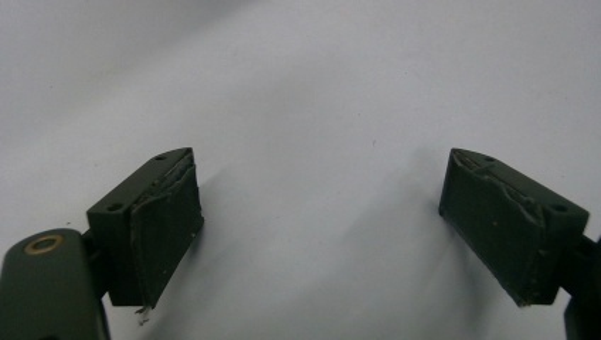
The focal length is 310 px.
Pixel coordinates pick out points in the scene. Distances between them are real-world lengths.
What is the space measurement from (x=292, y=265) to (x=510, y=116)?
0.102m

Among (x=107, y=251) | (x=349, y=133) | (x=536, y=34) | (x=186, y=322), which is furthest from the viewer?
(x=536, y=34)

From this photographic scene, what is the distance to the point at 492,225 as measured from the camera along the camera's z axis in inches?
2.85

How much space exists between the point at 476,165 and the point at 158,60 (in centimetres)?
12.6

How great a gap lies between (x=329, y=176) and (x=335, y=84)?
4.1 cm

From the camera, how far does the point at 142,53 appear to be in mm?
132

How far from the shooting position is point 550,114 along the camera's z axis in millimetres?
121

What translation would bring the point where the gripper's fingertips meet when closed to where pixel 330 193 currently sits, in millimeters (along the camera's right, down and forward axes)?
(0, 6, -6)

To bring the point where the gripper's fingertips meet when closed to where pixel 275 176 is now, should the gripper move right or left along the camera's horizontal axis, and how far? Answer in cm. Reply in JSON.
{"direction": "left", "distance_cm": 1.9}

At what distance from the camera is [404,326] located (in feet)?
0.289

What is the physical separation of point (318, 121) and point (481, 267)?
0.241ft

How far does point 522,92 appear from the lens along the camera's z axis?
125 mm

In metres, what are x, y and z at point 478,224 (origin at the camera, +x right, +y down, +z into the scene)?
(0.045, 0.014, 0.077)

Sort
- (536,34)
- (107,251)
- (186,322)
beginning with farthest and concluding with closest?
1. (536,34)
2. (186,322)
3. (107,251)

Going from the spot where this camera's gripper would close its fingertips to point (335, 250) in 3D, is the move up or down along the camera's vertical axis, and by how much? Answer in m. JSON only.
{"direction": "down", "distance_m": 0.023}

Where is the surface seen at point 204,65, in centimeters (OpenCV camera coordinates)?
(-4.0, -4.4, 12.9)

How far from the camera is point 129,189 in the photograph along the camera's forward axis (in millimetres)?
67

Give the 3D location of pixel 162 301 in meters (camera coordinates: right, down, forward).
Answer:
(-0.041, 0.039, 0.090)

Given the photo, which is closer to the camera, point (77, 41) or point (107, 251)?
point (107, 251)

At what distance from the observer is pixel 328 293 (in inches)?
3.60

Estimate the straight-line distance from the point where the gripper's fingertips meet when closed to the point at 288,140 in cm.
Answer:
1.9

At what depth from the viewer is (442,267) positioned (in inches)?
3.75

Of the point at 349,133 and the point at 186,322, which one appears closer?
the point at 186,322

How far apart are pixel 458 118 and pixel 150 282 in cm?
11.7

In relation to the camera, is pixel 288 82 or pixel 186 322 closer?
pixel 186 322

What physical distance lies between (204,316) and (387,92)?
0.338ft

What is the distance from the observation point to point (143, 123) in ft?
0.382
